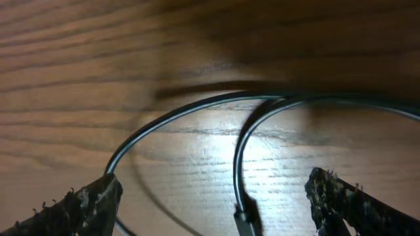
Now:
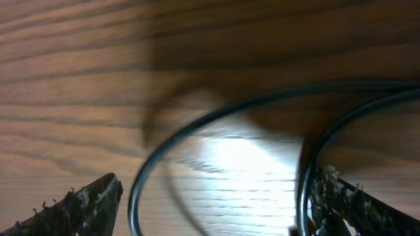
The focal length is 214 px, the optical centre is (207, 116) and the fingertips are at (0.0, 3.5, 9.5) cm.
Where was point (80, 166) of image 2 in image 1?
[56, 161]
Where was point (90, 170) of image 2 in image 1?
[65, 164]
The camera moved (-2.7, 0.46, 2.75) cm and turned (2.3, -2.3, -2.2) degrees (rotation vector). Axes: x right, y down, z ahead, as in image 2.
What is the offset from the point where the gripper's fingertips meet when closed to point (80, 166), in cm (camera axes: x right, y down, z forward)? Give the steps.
Same point in image 1: (56, 161)
Lens distortion: small, but the point shifts too little to triangulate reliably
Depth by eye ≈ 13.4 cm
Right of the camera ≈ -8.1 cm
Down from the camera ≈ 3.1 cm
Offset = (right, down, depth) − fingertips = (-8.1, 3.1, 13.4) − (0.0, 3.5, 9.5) = (-8.1, -0.4, 3.9) cm
Between the fingers? no
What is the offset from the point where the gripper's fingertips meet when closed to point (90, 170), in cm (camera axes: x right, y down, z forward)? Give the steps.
Same point in image 1: (65, 164)
Lens distortion: small
Corrected for the turn = (65, 164) rotated by (-2.3, 2.3, 2.2) degrees = (74, 166)
Shift in x = 74 − 90 = -16 px
Pixels from centre = 74 − 207 = -133 px
Depth = (focal length × move right − pixels from centre × move ahead) / shift = (214 × (-2.7) − (-133) × 2.75) / (-16) = (-577.8 − (-365.75)) / (-16) = -212.05 / (-16) = 13.3 cm
Right of the camera = (x − centre x) × depth / focal length = (90 − 207) × 13.3 / 214 = -7.3 cm
Down from the camera = (y − centre y) × depth / focal length = (170 − 116) × 13.3 / 214 = 3.4 cm
Offset = (right, down, depth) − fingertips = (-7.3, 3.4, 13.3) − (0.0, 3.5, 9.5) = (-7.3, -0.1, 3.8) cm
Between the fingers? no
